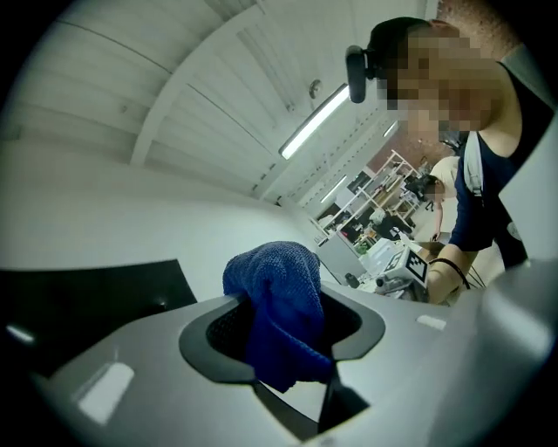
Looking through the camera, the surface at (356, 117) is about 217.7 centimetres away.
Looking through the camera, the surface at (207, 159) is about 118.5 centimetres away.
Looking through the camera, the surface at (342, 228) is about 416.2 centimetres away.
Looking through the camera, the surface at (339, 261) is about 186.4 centimetres away.
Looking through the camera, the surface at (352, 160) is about 416.9 centimetres away.
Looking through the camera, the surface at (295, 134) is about 119.5 centimetres away.
